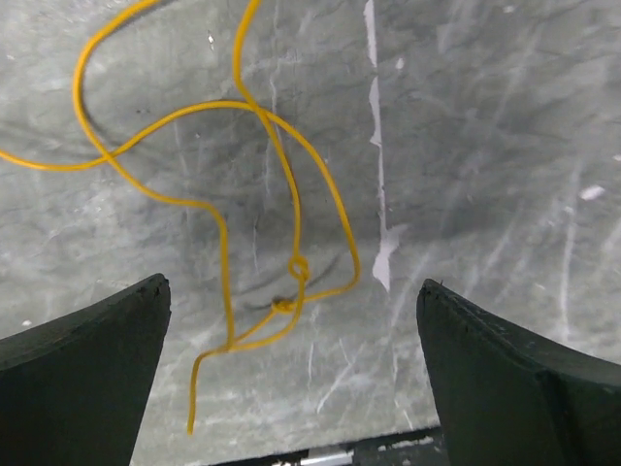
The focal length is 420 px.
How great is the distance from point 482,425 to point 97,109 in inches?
5.45

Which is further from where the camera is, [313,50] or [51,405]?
[313,50]

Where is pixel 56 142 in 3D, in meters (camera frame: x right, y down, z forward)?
(-0.082, -0.029, 0.135)

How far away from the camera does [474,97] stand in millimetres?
141

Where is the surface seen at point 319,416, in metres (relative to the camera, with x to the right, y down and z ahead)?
(0.005, 0.096, 0.218)

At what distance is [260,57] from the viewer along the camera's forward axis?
0.128 m

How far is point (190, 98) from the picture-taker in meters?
0.132

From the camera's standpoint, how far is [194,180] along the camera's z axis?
0.146 metres

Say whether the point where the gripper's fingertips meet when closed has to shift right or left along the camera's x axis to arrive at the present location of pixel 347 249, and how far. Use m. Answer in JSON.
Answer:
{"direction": "right", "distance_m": 0.021}

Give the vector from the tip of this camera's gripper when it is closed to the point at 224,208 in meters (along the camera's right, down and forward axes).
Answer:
(-0.025, -0.027, 0.003)

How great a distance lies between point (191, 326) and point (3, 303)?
0.073 m

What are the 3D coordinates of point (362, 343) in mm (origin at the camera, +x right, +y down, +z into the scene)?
(24, 51, 194)

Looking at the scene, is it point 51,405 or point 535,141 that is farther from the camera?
point 535,141

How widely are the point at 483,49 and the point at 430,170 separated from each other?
4.3cm

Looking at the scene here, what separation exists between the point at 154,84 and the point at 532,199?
0.470ft

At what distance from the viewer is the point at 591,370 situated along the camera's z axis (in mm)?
71

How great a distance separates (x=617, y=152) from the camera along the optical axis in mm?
157

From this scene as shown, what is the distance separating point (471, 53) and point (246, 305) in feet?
0.410

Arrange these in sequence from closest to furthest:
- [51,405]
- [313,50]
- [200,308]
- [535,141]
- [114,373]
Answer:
[51,405] → [114,373] → [313,50] → [535,141] → [200,308]

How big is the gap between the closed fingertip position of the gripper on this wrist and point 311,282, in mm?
25

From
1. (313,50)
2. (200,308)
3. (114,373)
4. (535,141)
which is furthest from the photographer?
(200,308)

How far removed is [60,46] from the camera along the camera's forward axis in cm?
12.1

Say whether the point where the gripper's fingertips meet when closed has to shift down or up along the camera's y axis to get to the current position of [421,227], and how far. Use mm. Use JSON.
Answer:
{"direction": "up", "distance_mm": 20}

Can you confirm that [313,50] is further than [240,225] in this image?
No

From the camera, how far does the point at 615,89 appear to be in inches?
5.69

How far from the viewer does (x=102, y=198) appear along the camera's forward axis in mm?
146

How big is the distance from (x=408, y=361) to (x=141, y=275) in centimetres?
13.0
